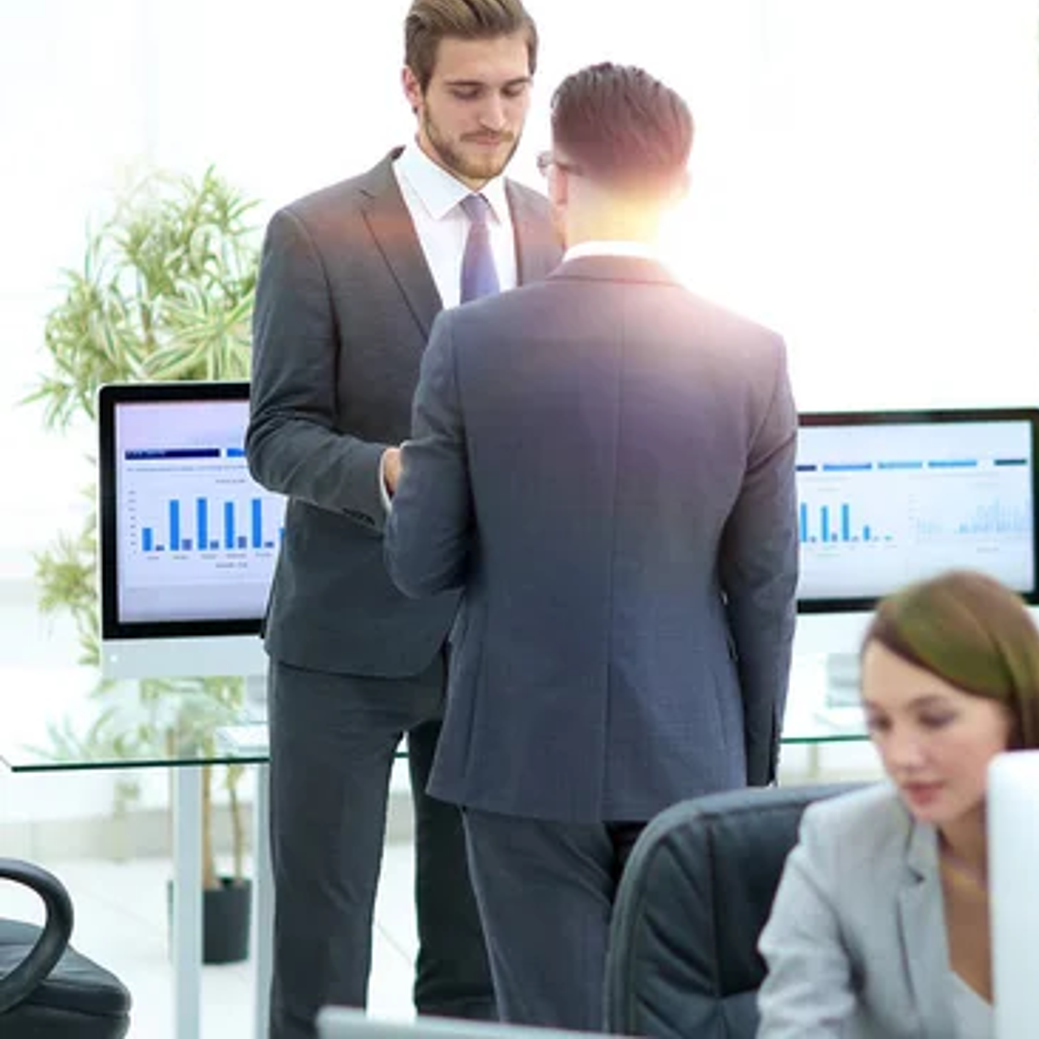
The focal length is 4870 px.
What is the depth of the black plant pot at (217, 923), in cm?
920.8
